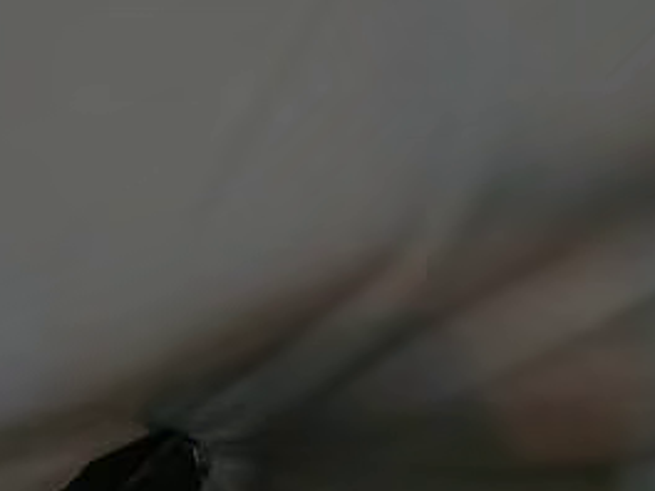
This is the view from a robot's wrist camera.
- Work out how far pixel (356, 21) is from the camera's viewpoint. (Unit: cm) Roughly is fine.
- Depth: 8cm.
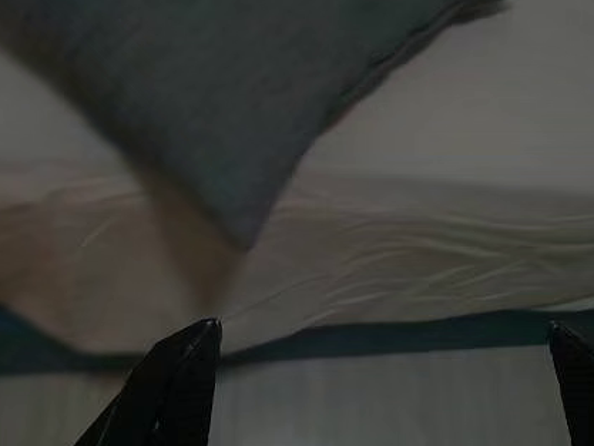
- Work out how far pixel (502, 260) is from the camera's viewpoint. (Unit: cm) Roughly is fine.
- Depth: 54cm.
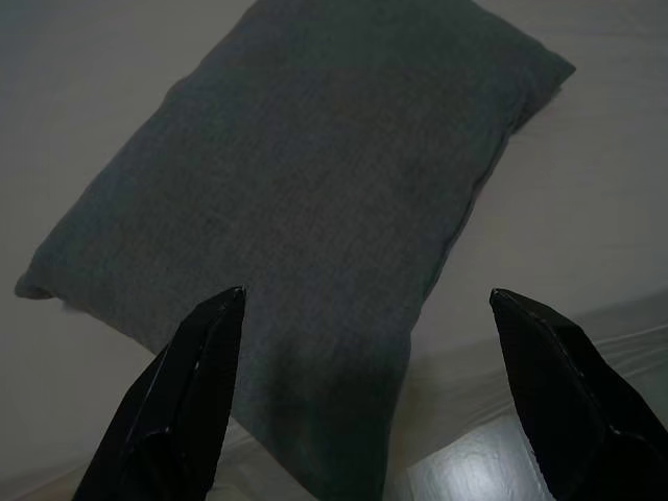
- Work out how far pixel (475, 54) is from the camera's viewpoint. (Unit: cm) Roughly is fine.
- Depth: 31cm.
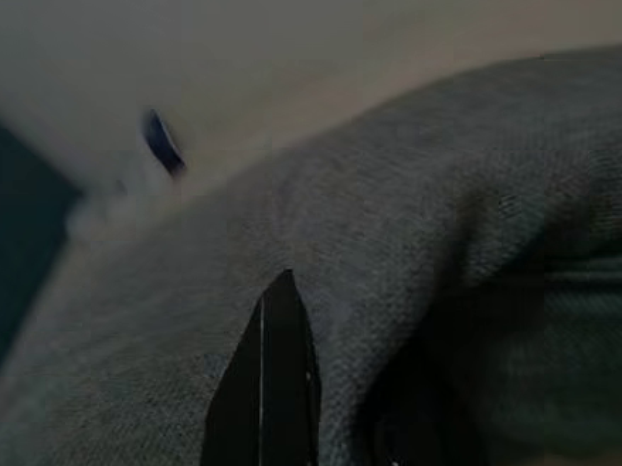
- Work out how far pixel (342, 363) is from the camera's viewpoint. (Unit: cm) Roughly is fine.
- Depth: 7cm.
